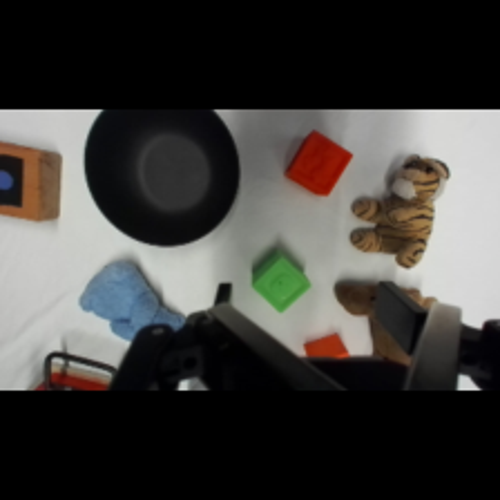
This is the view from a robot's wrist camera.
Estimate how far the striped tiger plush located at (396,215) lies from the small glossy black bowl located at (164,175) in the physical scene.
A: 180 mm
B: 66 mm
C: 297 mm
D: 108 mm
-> C
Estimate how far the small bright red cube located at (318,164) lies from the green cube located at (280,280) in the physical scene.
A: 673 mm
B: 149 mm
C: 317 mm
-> B
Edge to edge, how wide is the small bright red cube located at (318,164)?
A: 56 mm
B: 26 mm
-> A
